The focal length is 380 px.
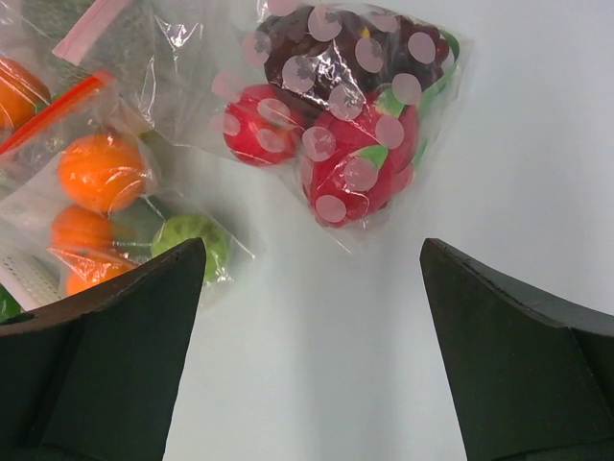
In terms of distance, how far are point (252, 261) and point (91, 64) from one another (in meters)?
0.220

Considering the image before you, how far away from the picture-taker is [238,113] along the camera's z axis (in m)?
0.301

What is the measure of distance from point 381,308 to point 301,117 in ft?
0.577

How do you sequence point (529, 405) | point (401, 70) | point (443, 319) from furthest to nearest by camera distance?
point (401, 70)
point (443, 319)
point (529, 405)

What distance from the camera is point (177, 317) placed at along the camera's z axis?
0.122 metres

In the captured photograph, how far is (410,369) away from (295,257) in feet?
0.475

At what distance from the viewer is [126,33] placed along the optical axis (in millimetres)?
305

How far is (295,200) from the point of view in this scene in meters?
0.382

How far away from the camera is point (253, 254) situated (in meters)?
0.389

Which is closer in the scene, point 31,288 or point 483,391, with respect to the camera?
point 483,391

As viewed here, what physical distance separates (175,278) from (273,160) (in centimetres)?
22.0

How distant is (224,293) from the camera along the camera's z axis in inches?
15.49

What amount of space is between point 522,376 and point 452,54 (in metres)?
0.276

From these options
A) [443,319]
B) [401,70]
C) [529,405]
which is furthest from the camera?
[401,70]

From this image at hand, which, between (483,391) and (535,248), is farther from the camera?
(535,248)

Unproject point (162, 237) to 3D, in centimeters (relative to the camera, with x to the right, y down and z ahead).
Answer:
(-14.1, 0.5, 35.4)

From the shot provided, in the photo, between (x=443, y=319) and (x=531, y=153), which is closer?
(x=443, y=319)

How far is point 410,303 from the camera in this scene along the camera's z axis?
1.064 feet

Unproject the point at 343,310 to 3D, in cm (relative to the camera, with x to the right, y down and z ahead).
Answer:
(3.0, 7.1, 34.4)

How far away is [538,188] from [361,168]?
6.00 inches

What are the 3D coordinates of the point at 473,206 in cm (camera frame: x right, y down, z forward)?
(13.8, -2.3, 31.8)

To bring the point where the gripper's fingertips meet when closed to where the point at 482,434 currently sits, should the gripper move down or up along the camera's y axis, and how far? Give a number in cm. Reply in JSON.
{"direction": "down", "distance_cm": 3.8}

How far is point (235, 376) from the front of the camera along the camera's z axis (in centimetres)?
37.3

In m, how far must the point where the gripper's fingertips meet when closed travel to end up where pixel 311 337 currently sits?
0.217

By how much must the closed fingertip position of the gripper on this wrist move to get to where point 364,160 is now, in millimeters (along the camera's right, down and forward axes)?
(39, -68, 120)

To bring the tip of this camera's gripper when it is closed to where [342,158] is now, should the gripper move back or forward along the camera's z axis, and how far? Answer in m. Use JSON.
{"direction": "forward", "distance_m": 0.122}

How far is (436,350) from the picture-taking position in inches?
12.20
